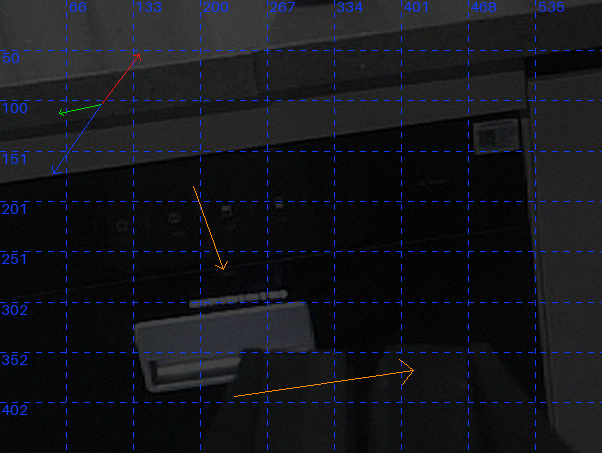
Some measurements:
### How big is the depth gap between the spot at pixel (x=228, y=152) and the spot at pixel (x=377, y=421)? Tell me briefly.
0.781 metres, approximately.

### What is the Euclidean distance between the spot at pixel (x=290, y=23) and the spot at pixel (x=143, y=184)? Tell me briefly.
It comes to 0.196 metres.

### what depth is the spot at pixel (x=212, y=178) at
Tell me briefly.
I'd estimate 0.889 metres.

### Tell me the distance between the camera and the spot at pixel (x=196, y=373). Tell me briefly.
The camera is 0.974 metres from the spot at pixel (x=196, y=373).

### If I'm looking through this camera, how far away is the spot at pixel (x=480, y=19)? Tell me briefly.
Roughly 0.813 metres.

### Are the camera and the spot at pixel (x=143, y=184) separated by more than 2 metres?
no

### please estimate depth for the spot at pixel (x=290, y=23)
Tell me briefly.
Somewhere near 0.901 metres.

